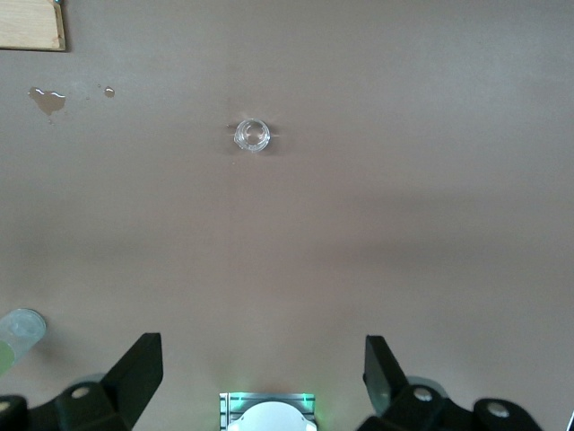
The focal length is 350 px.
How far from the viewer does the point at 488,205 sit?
610 mm

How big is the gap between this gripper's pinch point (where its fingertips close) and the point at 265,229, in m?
0.446

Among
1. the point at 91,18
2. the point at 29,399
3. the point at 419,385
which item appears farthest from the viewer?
the point at 29,399

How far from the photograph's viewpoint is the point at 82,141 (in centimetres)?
55.2

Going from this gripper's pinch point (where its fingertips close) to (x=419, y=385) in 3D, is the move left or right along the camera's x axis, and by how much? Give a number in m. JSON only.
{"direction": "right", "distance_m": 0.053}

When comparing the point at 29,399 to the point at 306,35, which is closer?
the point at 306,35

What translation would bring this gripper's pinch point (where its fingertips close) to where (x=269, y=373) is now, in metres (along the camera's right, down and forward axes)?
(-0.029, 0.256, 0.536)

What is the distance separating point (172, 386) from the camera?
70.0 centimetres

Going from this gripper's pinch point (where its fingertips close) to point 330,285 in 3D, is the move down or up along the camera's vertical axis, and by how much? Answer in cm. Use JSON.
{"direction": "down", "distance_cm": 6.6}

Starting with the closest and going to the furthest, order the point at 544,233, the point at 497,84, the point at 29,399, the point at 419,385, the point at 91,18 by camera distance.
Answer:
the point at 419,385
the point at 91,18
the point at 497,84
the point at 544,233
the point at 29,399

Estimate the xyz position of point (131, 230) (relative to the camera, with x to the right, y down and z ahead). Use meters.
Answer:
(-0.274, 0.023, 0.599)

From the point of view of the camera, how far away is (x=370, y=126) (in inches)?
22.14

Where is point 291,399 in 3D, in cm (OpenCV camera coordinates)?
(0.5, 38.0, 72.2)

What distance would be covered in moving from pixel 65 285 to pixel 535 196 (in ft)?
2.813

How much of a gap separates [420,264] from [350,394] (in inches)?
12.53

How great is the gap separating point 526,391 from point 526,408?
0.044 m

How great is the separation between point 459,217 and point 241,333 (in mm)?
457

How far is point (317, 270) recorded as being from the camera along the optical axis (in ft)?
2.083

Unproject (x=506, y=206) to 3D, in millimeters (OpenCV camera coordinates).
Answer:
(386, -18, 612)

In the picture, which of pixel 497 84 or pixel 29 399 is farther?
pixel 29 399

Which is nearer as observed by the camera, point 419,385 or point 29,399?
point 419,385

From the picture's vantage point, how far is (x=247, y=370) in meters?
0.695

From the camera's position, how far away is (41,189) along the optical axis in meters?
0.572

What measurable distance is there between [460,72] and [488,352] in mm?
548

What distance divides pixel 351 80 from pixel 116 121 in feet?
1.233

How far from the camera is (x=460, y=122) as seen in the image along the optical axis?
1.856 ft

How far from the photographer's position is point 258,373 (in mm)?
699
